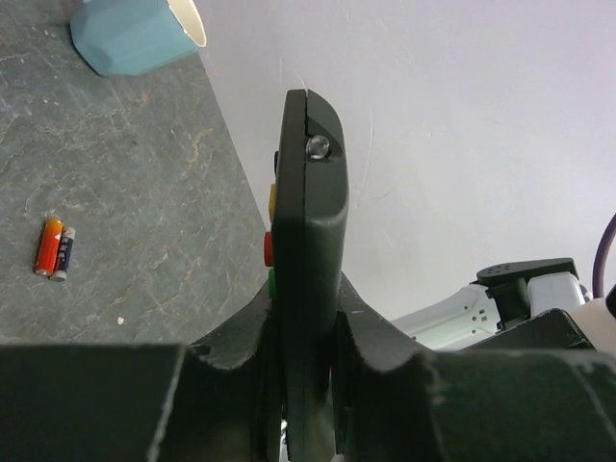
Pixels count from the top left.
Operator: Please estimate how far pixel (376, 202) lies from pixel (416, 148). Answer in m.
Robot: About 0.129 m
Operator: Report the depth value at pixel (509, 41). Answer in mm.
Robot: About 673 mm
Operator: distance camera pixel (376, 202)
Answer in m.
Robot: About 0.765 m
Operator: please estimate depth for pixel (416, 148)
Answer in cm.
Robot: About 73.4 cm
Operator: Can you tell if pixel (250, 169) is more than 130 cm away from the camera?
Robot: No
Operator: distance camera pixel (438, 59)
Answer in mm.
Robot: About 693 mm
